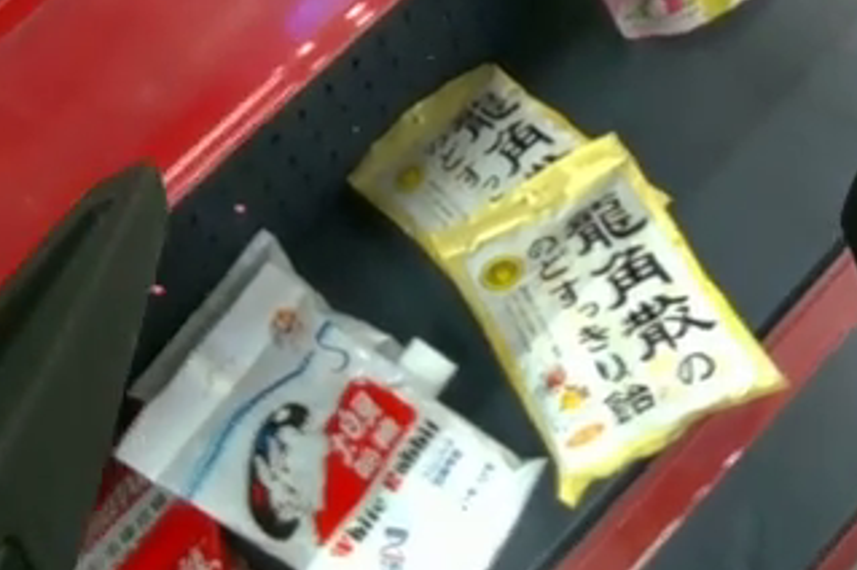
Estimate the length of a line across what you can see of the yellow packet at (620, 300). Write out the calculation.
Physical size ≈ 12.6 cm
Edge pixels: (502, 367), (694, 259)
Size in the image = √((694 - 502)² + (367 - 259)²) = 220 px
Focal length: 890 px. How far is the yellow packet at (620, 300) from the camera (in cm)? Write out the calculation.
Distance = focal length × physical size / size in the image = 890 × 12.6 / 220 = 51.0 cm
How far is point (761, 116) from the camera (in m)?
0.57
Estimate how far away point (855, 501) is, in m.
0.80
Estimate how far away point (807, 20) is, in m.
0.59
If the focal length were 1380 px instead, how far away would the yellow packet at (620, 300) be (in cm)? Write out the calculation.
Distance = focal length × physical size / size in the image = 1380 × 12.6 / 220 = 79.0 cm
